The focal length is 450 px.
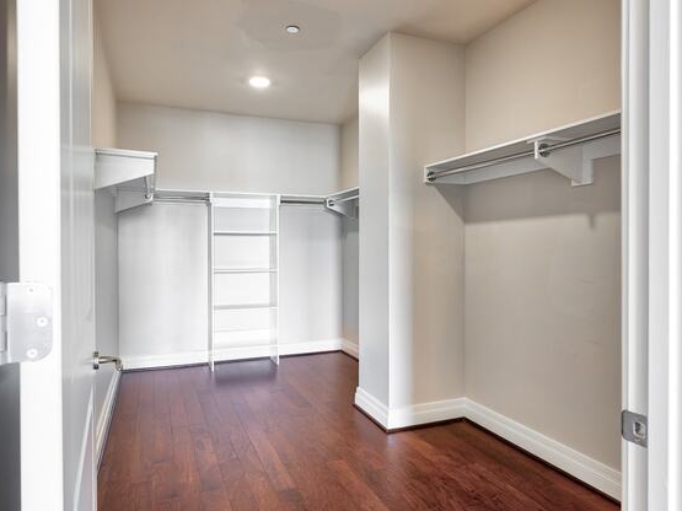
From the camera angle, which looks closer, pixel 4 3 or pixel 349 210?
pixel 4 3

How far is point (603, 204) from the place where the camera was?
203 centimetres

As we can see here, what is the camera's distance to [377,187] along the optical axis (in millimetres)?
2906

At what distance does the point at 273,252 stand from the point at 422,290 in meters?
1.91

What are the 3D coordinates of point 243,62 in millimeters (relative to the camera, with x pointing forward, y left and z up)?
(3140, 681, 1357)

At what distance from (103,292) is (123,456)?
39.0 inches

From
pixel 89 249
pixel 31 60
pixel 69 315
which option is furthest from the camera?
pixel 89 249

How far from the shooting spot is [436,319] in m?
2.89

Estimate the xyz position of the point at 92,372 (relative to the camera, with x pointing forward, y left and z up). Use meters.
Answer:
(1.14, 0.63, -0.30)

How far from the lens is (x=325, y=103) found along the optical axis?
4061 millimetres

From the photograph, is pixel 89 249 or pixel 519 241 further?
pixel 519 241

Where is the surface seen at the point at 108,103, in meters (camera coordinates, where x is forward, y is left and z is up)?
(3.19, 1.66, 1.08)

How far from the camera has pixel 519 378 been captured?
2.54 m

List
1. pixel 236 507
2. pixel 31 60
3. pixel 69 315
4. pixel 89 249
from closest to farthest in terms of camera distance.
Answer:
pixel 31 60 < pixel 69 315 < pixel 89 249 < pixel 236 507

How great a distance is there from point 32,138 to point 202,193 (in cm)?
351

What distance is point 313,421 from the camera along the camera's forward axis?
286 centimetres

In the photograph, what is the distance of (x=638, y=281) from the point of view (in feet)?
2.31

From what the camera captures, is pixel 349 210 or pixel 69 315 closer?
pixel 69 315

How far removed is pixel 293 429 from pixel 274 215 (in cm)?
209

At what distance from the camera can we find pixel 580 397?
85.5 inches

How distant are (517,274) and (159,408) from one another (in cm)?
249

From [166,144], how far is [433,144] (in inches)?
99.5

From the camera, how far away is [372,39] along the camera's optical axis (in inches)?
112
